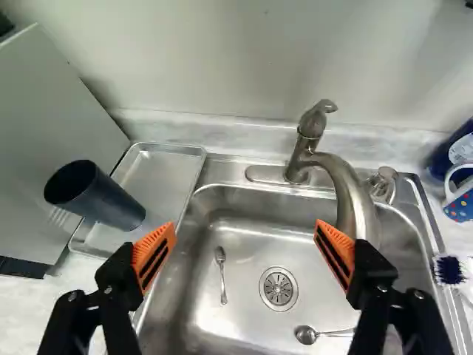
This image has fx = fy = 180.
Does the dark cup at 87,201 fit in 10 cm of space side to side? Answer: yep
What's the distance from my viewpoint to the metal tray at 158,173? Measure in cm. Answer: 50.1 cm
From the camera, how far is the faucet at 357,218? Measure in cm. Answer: 20.4 cm
